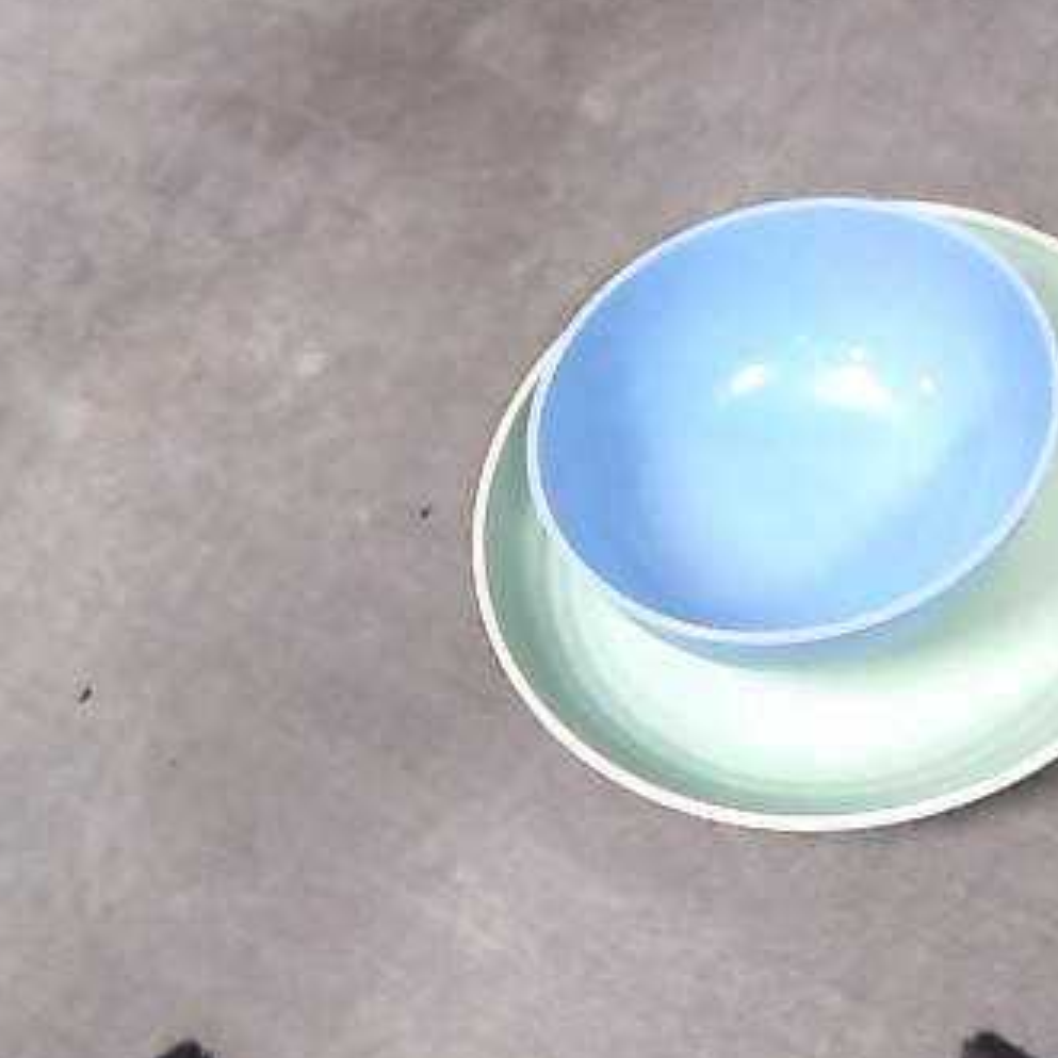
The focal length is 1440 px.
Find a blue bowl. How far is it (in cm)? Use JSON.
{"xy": [797, 417], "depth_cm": 44.2}
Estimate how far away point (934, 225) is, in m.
0.384
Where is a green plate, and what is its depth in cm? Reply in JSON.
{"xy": [890, 736], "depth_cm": 38.7}
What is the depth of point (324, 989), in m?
0.398
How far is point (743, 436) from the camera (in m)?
0.441
